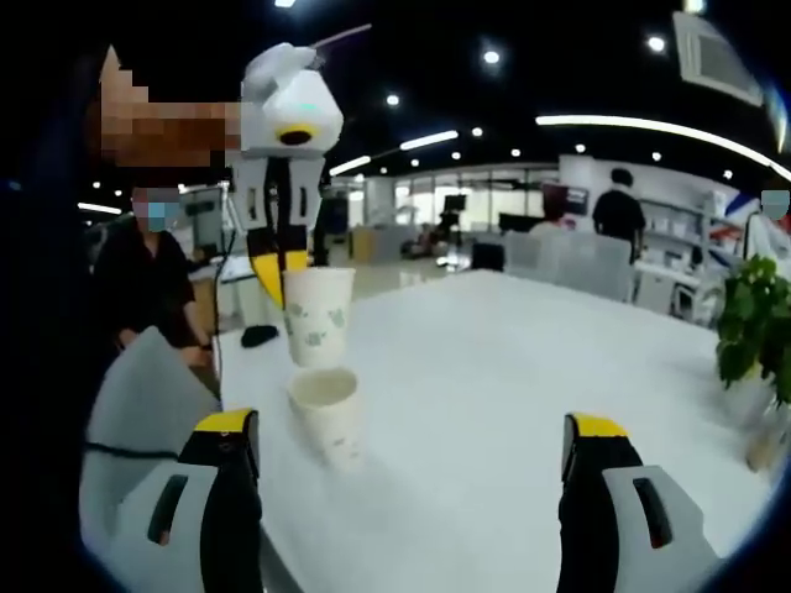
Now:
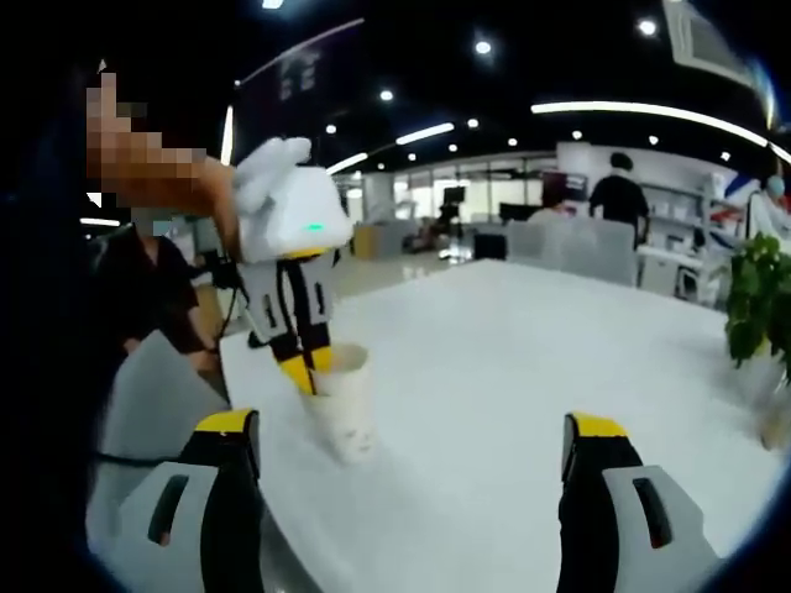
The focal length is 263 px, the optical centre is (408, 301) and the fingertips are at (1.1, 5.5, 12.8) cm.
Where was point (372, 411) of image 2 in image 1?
[362, 420]
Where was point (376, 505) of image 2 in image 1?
[363, 511]
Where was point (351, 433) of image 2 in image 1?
[339, 440]
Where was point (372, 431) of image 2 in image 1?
[361, 439]
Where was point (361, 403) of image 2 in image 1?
[351, 413]
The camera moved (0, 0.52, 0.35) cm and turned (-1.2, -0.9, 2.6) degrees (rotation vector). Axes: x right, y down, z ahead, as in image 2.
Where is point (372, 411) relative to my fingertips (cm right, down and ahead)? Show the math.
Match in image 1: (362, 420)
Lens distortion: small
With the camera's turn undone = (362, 420) rotated by (1.2, 0.9, -2.6) degrees = (372, 415)
Shift in y = 415 - 411 = 4 px, too small to triangulate
Depth by eye ≈ 24.1 cm
Right of the camera ≈ -3.6 cm
Down from the camera ≈ 10.9 cm
Offset = (right, down, depth) - fingertips = (-3.6, 10.9, 24.1) - (1.1, 5.5, 12.8) = (-4.7, 5.4, 11.3) cm
Between the fingers? no
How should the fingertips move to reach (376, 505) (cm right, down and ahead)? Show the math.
Match in image 1: (363, 511)
Lens distortion: too large to triangulate
Depth by eye ≈ 19.5 cm
Right of the camera ≈ -3.1 cm
Down from the camera ≈ 19.7 cm
Offset = (right, down, depth) - fingertips = (-3.1, 19.7, 19.5) - (1.1, 5.5, 12.8) = (-4.2, 14.2, 6.7) cm
Between the fingers? no
